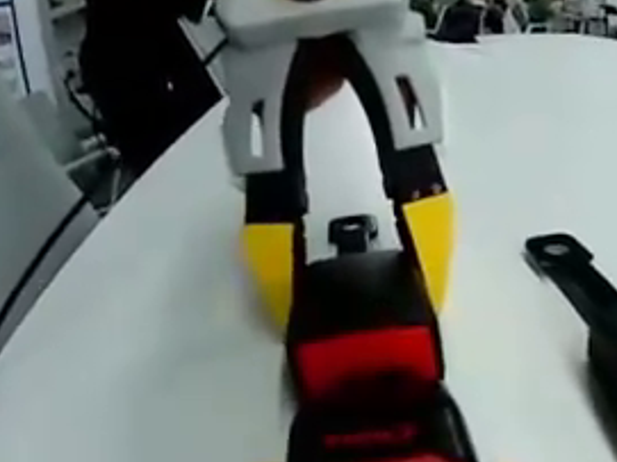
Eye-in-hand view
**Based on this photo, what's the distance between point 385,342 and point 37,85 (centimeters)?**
237.5cm

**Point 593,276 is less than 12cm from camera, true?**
No

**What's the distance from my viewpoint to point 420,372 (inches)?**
5.4in

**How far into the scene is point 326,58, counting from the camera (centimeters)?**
21.1cm

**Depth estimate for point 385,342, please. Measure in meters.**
0.139m

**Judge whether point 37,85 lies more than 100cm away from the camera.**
Yes

